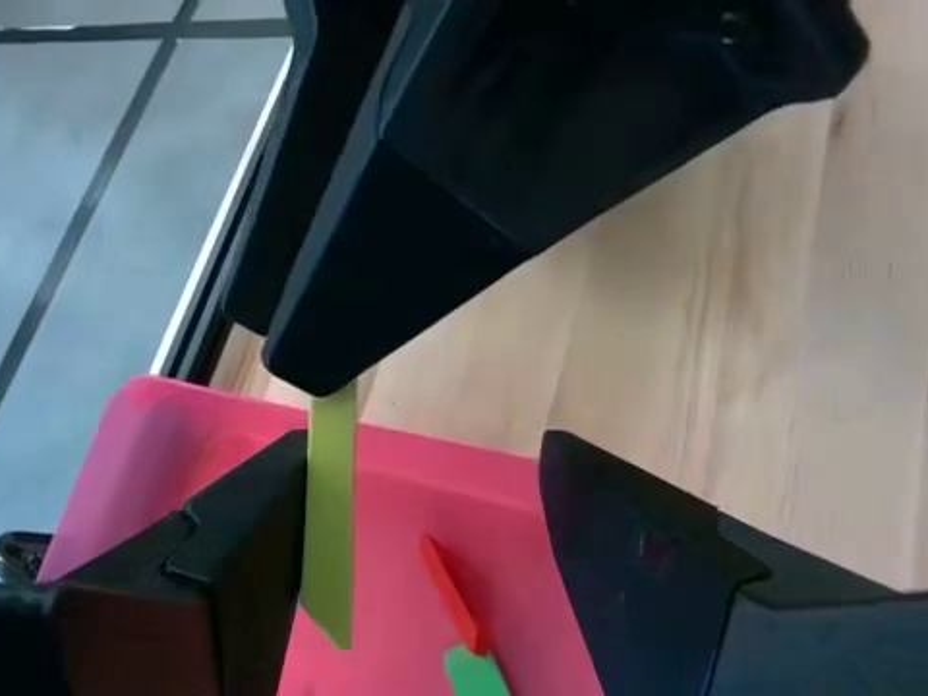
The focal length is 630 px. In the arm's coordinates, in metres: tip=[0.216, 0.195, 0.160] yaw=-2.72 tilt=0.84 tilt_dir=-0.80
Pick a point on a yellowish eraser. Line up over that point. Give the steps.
Yellowish eraser: at (333, 513)
Going straight down, the gripper lands at: (558, 561)
Error right in the image ≈ -0.012 m
Error up in the image ≈ -0.010 m, ignoring height (the point only appears above the landing spot because of the viewpoint)
Image right, in the arm's axes = (cos(yaw), sin(yaw)) = (cos(-2.72), sin(-2.72)) = (-0.912, -0.409)
Image up, in the arm's axes = (-sin(yaw), cos(yaw)) = (0.409, -0.912)
Move = error right * image right + error up * image up = -0.012 * (-0.912, -0.409) + (-0.010) * (0.409, -0.912) = (0.007, 0.014) m
Target = tip + move = (0.216, 0.195) + (0.007, 0.014) = (0.223, 0.209) m
Distance to move = sqrt(0.007^2 + 0.014^2) = 0.016 m
Lined up before the move (within 0.02 m)? 0.016 < 0.02, so yes
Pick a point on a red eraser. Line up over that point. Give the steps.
Red eraser: at (455, 596)
Going straight down, the gripper lands at: (558, 561)
Error right in the image ≈ -0.042 m
Error up in the image ≈ -0.012 m
Image right, in the arm's axes = (cos(yaw), sin(yaw)) = (cos(-2.72), sin(-2.72)) = (-0.912, -0.409)
Image up, in the arm's axes = (-sin(yaw), cos(yaw)) = (0.409, -0.912)
Move = error right * image right + error up * image up = -0.042 * (-0.912, -0.409) + (-0.012) * (0.409, -0.912) = (0.033, 0.028) m
Target = tip + move = (0.216, 0.195) + (0.033, 0.028) = (0.249, 0.223) m
Distance to move = sqrt(0.033^2 + 0.028^2) = 0.043 m
Lined up before the move (within 0.02 m)? 0.043 >= 0.02, so no
